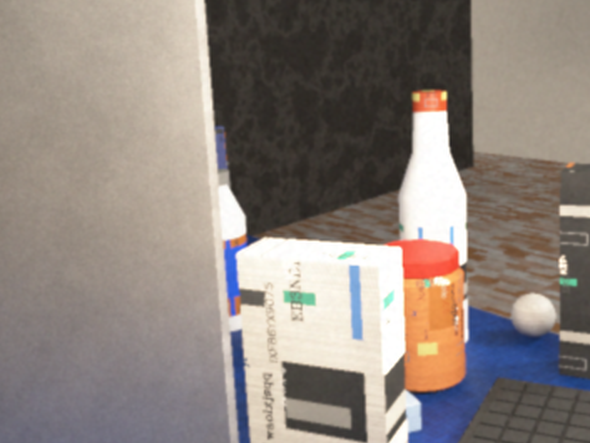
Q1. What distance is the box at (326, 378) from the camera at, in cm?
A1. Around 46.8 centimetres

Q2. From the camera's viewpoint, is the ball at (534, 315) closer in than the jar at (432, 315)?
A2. No

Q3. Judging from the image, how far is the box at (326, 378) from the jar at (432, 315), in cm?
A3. Around 17.7 centimetres

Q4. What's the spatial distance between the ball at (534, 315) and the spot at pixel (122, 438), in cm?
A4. Around 47.0 centimetres

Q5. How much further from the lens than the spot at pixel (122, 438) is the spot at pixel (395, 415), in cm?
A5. Around 12.3 centimetres

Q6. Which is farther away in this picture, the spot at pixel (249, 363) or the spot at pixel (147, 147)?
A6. The spot at pixel (249, 363)

